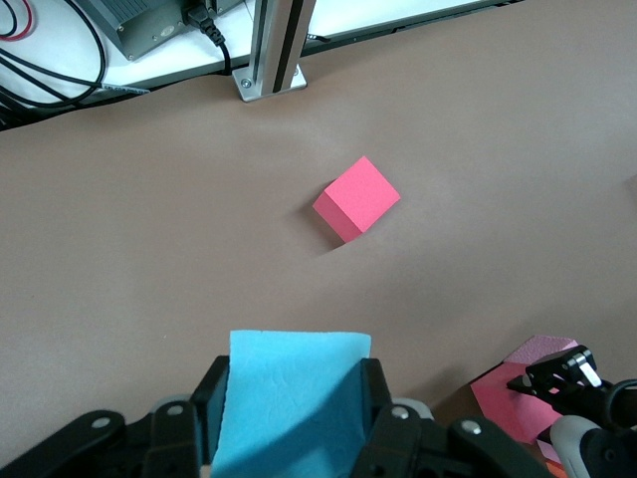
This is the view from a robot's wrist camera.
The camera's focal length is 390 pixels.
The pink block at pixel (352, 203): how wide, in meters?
0.08 m.

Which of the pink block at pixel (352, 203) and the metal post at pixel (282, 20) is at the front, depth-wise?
The metal post.

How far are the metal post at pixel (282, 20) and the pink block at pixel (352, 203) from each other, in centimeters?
18 cm.

